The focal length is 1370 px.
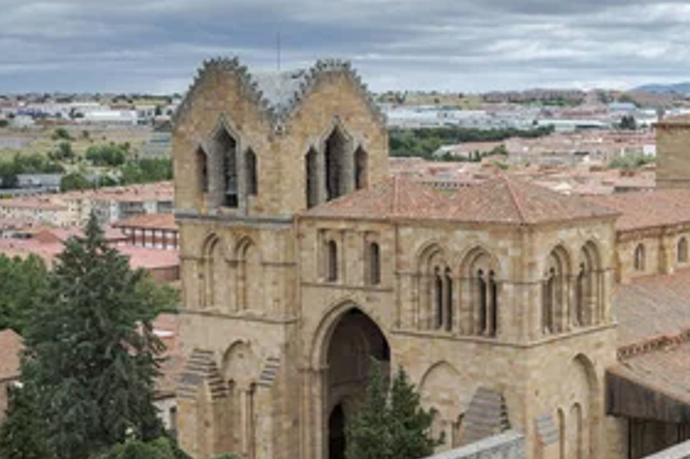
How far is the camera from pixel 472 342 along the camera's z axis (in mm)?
42349

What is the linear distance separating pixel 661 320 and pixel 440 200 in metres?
10.8

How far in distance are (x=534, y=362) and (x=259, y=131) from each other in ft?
43.3

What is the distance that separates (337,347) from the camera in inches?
1956

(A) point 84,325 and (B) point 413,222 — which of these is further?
(A) point 84,325

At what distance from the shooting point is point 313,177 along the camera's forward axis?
1920 inches

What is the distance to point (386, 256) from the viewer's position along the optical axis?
4512 cm

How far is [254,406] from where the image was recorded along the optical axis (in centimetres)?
4883

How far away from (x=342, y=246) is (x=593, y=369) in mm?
9374

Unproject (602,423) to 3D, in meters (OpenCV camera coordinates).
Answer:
(8.51, 6.41, 44.51)

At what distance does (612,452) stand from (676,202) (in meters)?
17.3

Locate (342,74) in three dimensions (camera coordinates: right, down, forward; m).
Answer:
(-0.05, -5.53, 49.77)

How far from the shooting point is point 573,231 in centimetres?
4284

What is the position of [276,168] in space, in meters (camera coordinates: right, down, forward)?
(-2.31, -2.08, 47.50)

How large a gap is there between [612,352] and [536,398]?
15.4ft

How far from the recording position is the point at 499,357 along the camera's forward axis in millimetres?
41797

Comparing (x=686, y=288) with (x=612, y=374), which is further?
(x=686, y=288)

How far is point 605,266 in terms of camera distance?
4418 cm

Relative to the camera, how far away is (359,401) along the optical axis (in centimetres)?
5045

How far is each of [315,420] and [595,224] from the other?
12.3m

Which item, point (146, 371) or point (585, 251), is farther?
point (146, 371)
